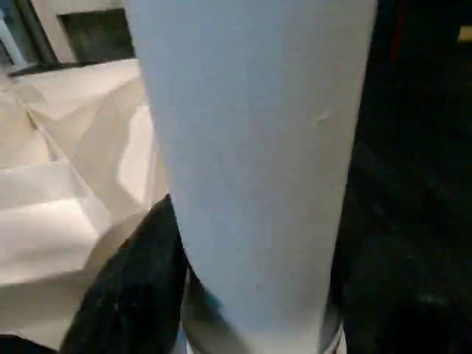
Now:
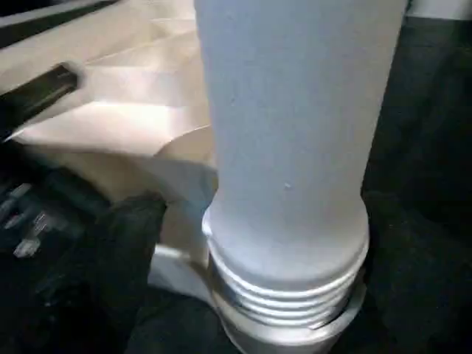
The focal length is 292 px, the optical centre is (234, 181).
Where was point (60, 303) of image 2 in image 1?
on the gripper
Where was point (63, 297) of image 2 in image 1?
on the gripper
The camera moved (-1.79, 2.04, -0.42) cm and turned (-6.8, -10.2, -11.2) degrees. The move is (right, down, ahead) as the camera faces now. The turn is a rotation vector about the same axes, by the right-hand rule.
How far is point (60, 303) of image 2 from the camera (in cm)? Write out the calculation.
Match in image 1: it moves with the camera, so can't triangulate
Depth by eye ≈ 5.9 cm
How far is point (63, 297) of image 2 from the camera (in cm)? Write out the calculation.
Match in image 1: it moves with the camera, so can't triangulate
Depth by eye ≈ 6.0 cm
